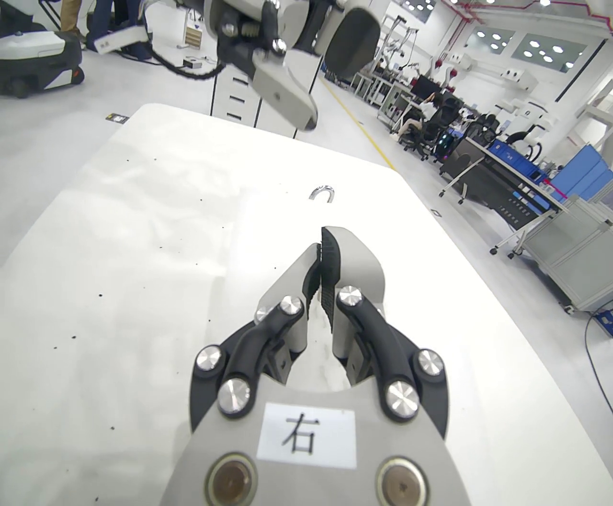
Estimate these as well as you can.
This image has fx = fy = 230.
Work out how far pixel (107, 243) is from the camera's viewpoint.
0.21 meters

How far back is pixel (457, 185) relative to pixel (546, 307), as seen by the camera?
1.55 meters

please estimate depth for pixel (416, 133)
3.91 meters

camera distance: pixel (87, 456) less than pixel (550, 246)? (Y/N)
Y

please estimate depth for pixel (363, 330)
0.08 meters

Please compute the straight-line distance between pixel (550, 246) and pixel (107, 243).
3.36 meters

